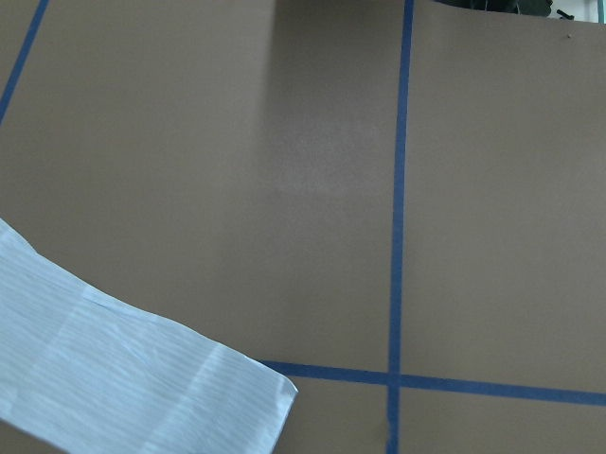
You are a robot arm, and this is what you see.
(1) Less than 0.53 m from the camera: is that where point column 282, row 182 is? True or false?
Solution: True
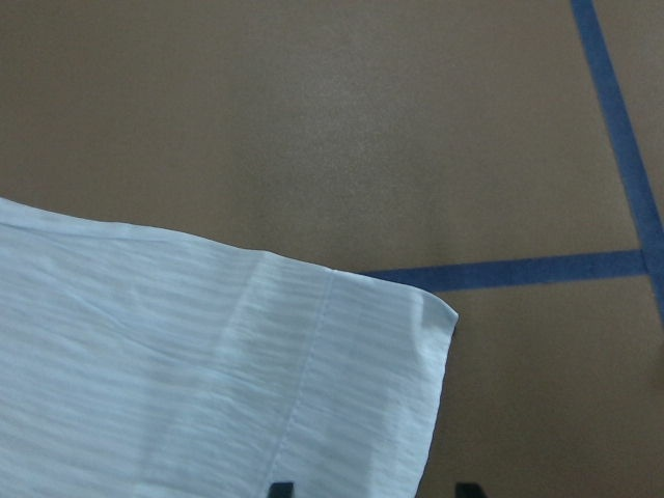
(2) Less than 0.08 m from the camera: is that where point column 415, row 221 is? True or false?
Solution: False
